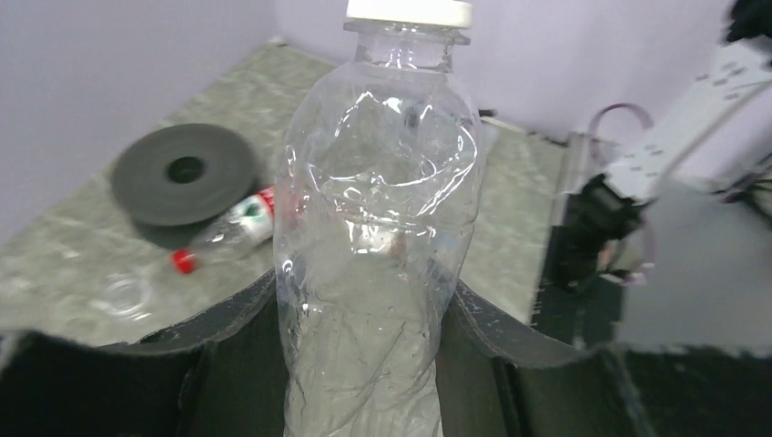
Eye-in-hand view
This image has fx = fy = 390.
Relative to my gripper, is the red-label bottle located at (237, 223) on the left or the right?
left

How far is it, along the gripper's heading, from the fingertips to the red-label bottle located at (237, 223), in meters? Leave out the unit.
0.254

